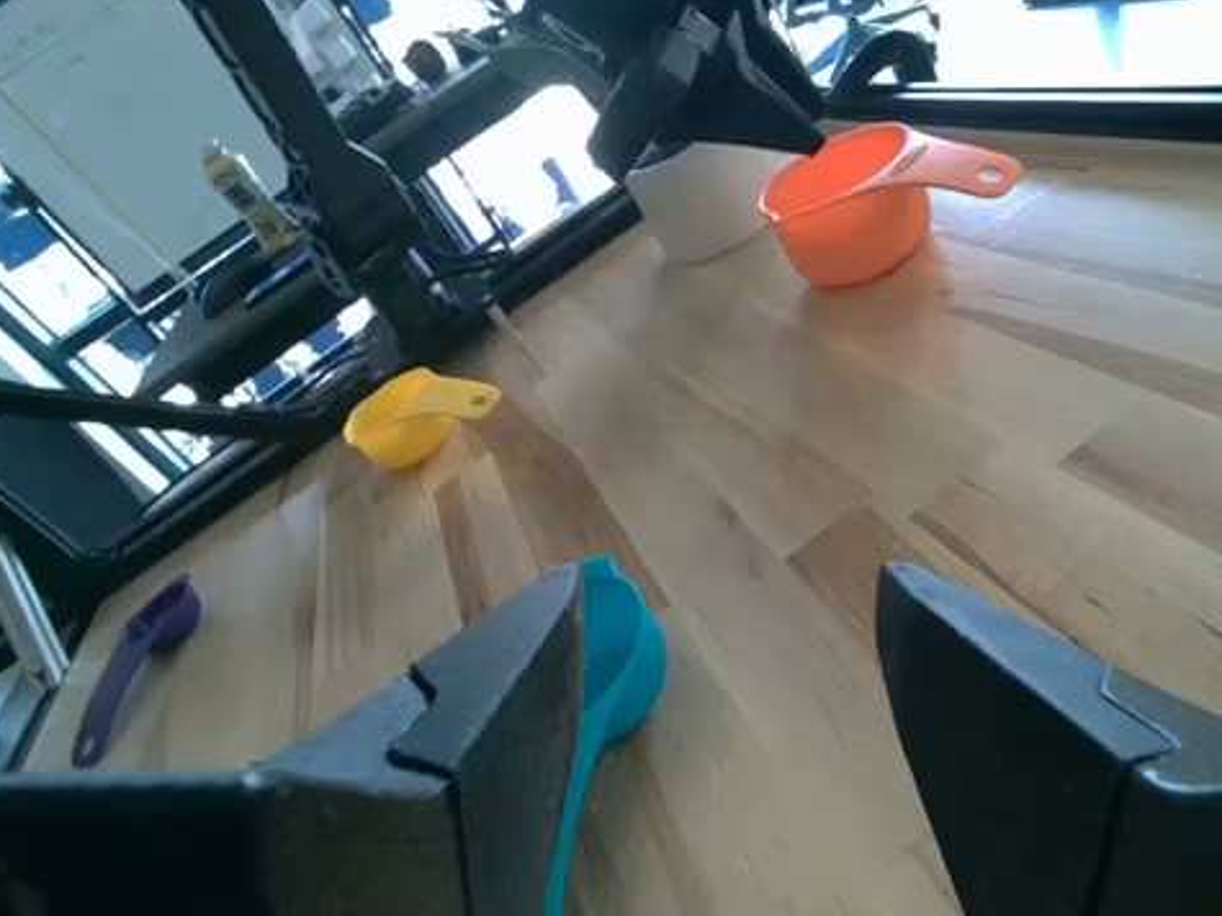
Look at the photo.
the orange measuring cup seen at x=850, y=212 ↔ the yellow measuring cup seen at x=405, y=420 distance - 0.31 m
